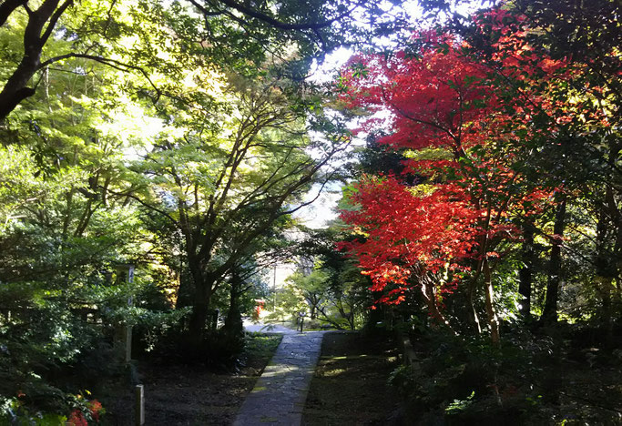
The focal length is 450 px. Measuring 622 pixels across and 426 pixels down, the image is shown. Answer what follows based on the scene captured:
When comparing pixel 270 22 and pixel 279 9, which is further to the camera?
pixel 279 9

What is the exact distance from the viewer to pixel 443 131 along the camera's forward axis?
4996 mm

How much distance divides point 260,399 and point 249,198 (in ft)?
13.2

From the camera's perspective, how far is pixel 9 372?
4.09 metres

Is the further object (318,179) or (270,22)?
(318,179)

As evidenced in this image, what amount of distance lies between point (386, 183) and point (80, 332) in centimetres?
411

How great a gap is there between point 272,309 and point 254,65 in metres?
16.4

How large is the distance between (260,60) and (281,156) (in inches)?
192

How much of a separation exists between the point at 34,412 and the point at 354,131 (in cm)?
565

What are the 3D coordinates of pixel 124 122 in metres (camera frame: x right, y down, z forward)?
(-3.04, -1.48, 7.34)

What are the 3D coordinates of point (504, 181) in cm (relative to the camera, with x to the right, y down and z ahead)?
(172, -28, 400)

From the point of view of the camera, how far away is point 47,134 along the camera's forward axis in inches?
297

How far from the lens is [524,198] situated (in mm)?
4406

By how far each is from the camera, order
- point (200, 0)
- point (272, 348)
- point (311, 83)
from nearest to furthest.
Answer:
point (311, 83)
point (200, 0)
point (272, 348)

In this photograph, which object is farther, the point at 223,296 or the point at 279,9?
the point at 223,296

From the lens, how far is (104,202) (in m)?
9.09

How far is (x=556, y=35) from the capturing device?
2.72 meters

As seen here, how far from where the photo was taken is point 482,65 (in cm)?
411

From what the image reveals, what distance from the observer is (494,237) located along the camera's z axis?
5.50 meters

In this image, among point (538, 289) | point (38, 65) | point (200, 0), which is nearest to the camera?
point (38, 65)

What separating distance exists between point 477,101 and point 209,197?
7.04 m

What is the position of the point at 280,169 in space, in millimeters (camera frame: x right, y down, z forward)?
(-688, -961, 10000)

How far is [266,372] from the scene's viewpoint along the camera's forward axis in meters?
9.14
